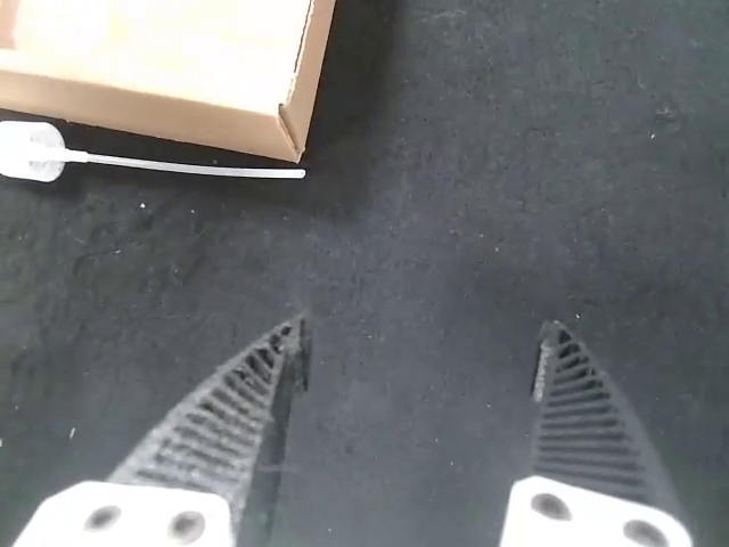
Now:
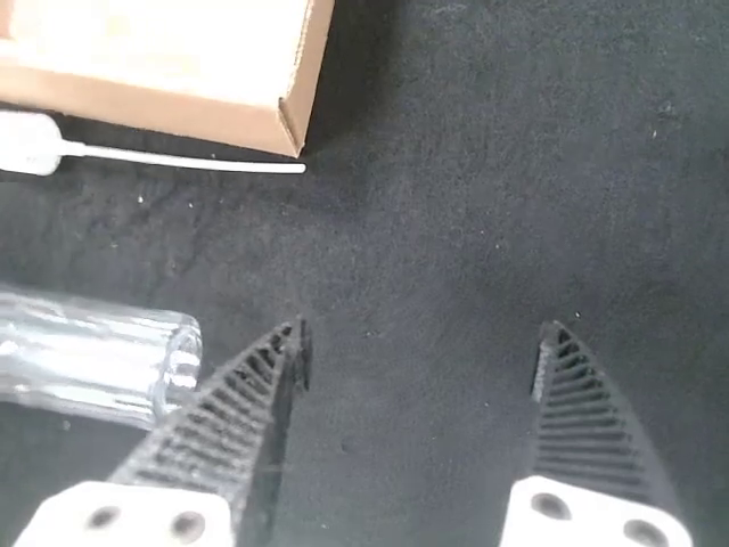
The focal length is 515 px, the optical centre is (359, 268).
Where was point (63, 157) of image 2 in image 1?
[66, 164]
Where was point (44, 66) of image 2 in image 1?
[48, 75]
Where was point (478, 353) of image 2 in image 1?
[479, 356]
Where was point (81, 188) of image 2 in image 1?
[84, 195]
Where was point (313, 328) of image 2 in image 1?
[314, 330]
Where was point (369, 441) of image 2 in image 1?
[371, 443]
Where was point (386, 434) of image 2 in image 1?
[388, 436]
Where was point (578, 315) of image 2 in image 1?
[578, 316]
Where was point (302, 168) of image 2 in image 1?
[302, 173]
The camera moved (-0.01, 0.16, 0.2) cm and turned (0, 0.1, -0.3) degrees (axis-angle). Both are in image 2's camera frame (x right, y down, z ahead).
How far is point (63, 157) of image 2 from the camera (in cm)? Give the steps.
Same point in image 1: (66, 164)
Lens distortion: small
Without the rotation = (66, 164) rotated by (0, -0.1, 0.3) degrees = (65, 162)
Disparity in y = 162 − 157 = 5 px, too small to triangulate
Estimated depth ≈ 21.6 cm
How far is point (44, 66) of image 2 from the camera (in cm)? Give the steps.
Same point in image 1: (48, 75)
Lens distortion: small
Without the rotation = (48, 75) rotated by (0, -0.1, 0.3) degrees = (48, 73)
Disparity in y = 73 − 66 = 7 px, too small to triangulate
Estimated depth ≈ 16.7 cm
